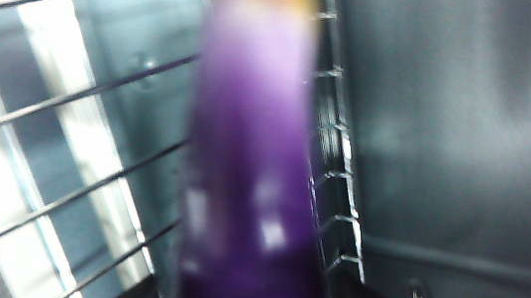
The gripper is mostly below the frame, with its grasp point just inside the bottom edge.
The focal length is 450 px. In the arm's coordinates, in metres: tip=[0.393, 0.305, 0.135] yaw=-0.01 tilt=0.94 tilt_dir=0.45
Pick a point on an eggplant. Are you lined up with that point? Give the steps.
Eggplant: pixel (254, 242)
Spot straight below the gripper: (250, 287)
Offset right in the image ≈ -0.009 m
Offset up in the image ≈ 0.015 m
Image right, in the arm's axes = (cos(yaw), sin(yaw)) = (cos(-0.01), sin(-0.01)) = (1.000, -0.010)
Image up, in the arm's axes = (-sin(yaw), cos(yaw)) = (0.010, 1.000)
Move = offset right * image right + offset up * image up = -0.009 * (1.000, -0.010) + 0.015 * (0.010, 1.000) = (-0.009, 0.015) m
Goal = tip + move = (0.393, 0.305) + (-0.009, 0.015) = (0.384, 0.320) m
Distance to move = sqrt((-0.009)^2 + 0.015^2) = 0.017 m
Lined up (within 0.02 m)? 0.017 < 0.02, so yes
